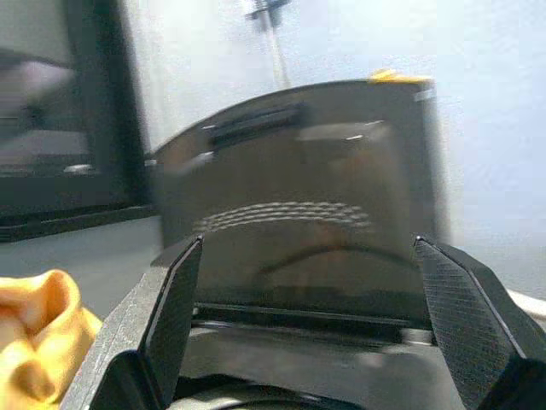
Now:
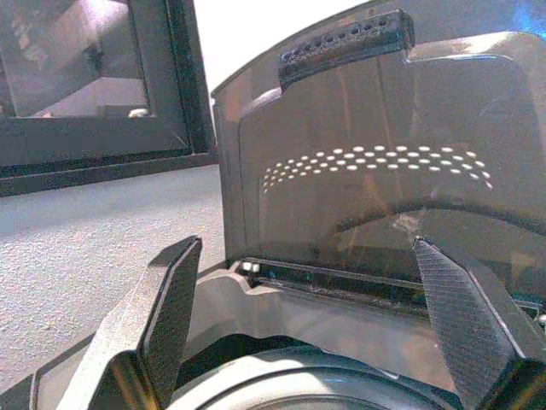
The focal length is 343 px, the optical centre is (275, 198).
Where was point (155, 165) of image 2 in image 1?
[92, 221]
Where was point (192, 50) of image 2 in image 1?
[129, 114]
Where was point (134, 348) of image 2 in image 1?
on the gripper
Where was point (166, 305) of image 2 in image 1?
on the gripper
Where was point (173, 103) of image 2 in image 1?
[110, 162]
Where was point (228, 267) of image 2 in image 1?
hidden
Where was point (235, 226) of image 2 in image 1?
hidden
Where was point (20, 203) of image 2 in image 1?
out of view
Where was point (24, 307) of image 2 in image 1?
out of view
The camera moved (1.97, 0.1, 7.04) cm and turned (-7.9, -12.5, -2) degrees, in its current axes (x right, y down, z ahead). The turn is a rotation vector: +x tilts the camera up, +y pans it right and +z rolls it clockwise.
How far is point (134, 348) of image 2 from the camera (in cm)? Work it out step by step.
In image 1: it moves with the camera, so can't triangulate
Depth by eye ≈ 6.6 cm
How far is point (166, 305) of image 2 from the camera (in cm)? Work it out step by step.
In image 1: it moves with the camera, so can't triangulate
Depth by eye ≈ 7.9 cm
